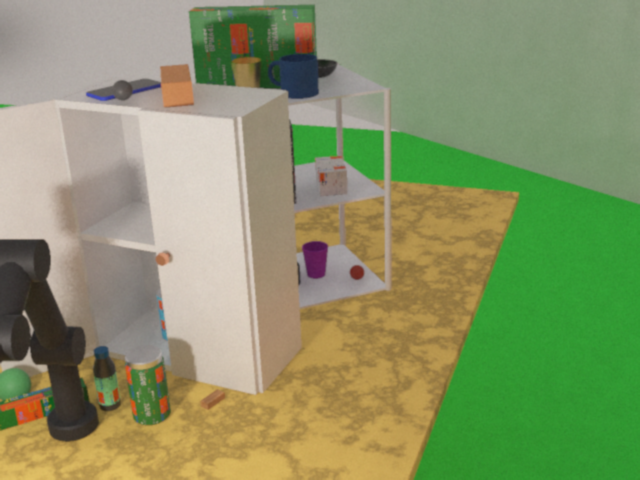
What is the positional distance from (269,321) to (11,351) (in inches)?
22.94

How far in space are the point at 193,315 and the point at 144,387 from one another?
187mm

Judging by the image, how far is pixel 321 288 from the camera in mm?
2191

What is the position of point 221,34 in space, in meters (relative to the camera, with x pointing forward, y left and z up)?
(1.965, 0.229, 0.477)

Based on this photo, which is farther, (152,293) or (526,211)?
(526,211)

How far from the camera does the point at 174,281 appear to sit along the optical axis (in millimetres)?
1743

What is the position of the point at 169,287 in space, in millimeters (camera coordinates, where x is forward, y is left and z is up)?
(1755, 312, -98)

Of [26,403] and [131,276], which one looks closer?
[26,403]

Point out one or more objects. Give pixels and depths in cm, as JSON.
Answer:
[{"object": "cup", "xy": [315, 258], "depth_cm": 220.8}, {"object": "ball", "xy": [14, 383], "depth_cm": 175.0}]

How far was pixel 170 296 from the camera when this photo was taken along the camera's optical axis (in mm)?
1764

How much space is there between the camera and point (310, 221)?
8.552 feet

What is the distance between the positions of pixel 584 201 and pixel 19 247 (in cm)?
404.2

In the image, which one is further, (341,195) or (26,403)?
(341,195)

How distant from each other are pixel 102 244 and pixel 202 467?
0.59 m

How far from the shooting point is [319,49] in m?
6.73

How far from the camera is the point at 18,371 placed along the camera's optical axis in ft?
5.81

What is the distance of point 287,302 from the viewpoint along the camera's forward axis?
1.84 meters

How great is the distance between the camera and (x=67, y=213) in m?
1.79
